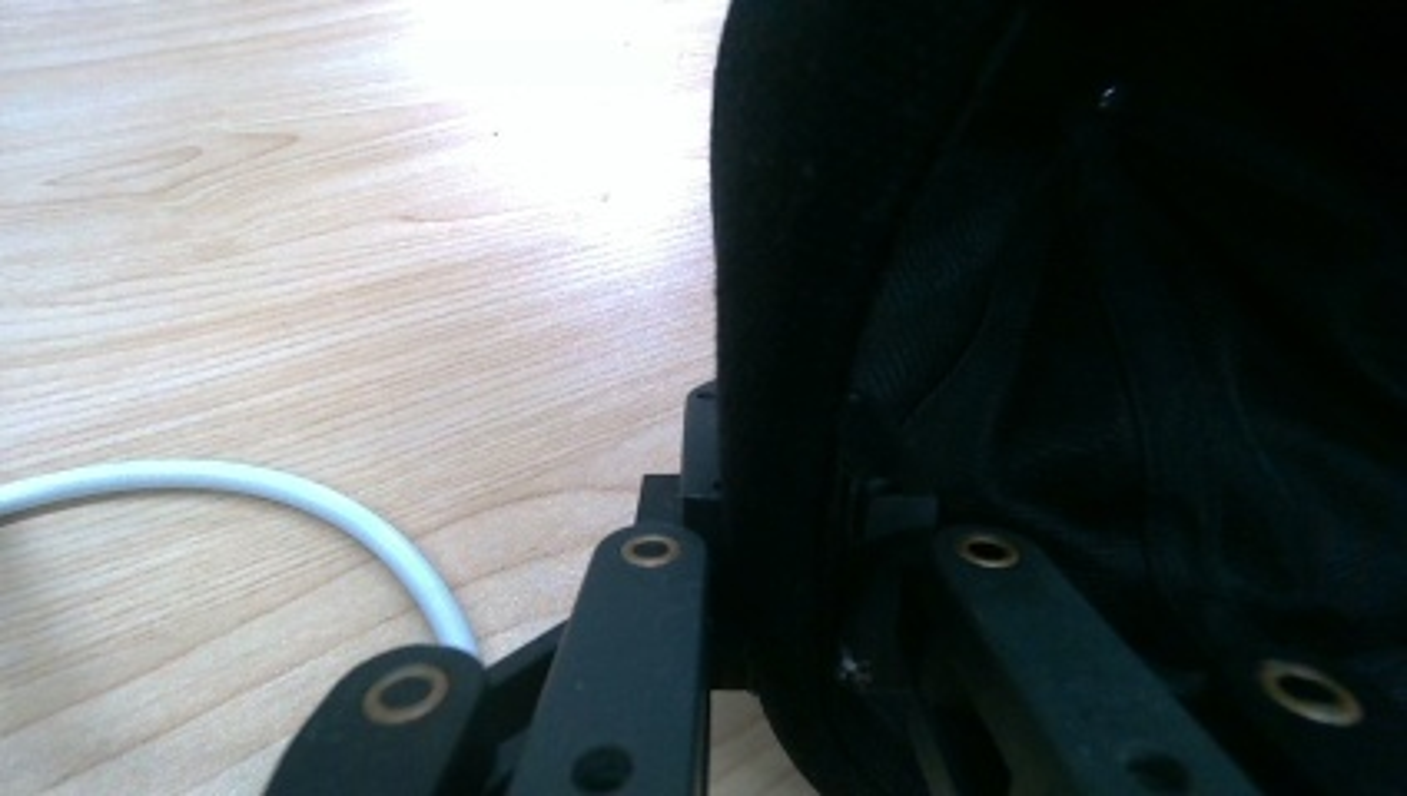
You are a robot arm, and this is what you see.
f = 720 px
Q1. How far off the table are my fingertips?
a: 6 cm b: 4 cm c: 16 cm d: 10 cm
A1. b

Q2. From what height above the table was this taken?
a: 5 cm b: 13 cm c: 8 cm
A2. b

